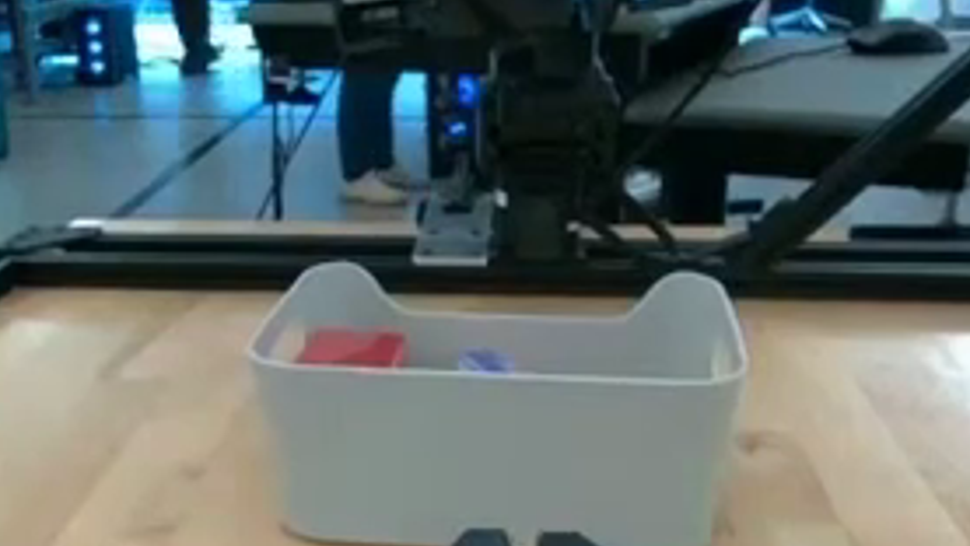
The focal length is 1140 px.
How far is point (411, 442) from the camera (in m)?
0.44
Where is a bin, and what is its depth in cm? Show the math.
Position in the image: (502, 404)
Edges: (262, 405), (735, 420)
Size in pixels = sqrt((735 - 262)**2 + (420 - 405)**2) = 473 px
Physical size ~ 18.1 cm
Depth = focal length * physical size / size in pixels = 1140 * 18.1 / 473 = 43.6 cm
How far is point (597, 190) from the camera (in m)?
0.76
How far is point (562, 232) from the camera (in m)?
0.77
